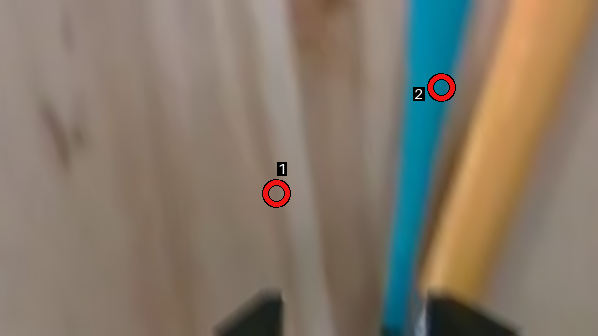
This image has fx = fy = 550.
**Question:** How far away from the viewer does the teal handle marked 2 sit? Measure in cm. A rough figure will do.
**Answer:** Roughly 12 cm from the viewpoint.

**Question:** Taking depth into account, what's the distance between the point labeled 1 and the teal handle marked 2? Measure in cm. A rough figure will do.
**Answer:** My estimate is 4 cm.

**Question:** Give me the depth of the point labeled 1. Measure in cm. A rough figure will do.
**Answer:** Approximately 12 cm.

